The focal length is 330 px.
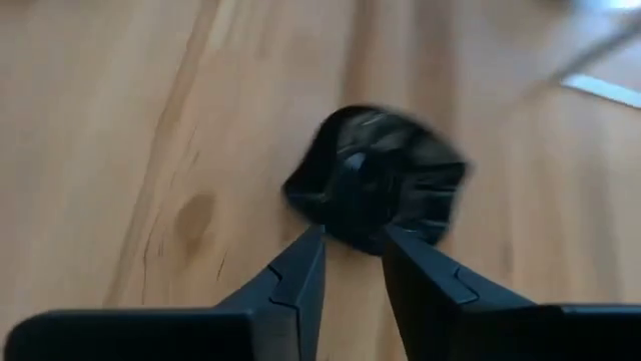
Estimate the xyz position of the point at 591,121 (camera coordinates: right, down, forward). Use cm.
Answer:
(21.4, -4.9, 25.9)

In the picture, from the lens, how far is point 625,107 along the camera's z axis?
0.273 metres

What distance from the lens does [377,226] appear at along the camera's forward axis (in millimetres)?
171

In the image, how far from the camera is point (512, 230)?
0.710 ft

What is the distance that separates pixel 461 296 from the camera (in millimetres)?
61

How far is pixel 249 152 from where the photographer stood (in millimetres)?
187

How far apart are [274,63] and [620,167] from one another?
10.92 inches

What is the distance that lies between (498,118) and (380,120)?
0.369ft

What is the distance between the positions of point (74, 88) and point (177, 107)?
5.3cm

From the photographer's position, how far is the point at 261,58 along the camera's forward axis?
0.204 m

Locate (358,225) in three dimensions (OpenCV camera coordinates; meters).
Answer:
(0.016, 0.022, 0.169)

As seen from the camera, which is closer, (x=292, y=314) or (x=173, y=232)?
(x=292, y=314)

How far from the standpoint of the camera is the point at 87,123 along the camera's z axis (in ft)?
0.558

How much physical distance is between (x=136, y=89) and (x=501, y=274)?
24.6 centimetres

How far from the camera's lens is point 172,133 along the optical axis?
0.179 m

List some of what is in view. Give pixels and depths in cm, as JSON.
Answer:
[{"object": "rounded plate", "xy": [386, 171], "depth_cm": 17.7}]

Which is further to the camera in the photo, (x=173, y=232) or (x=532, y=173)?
(x=532, y=173)
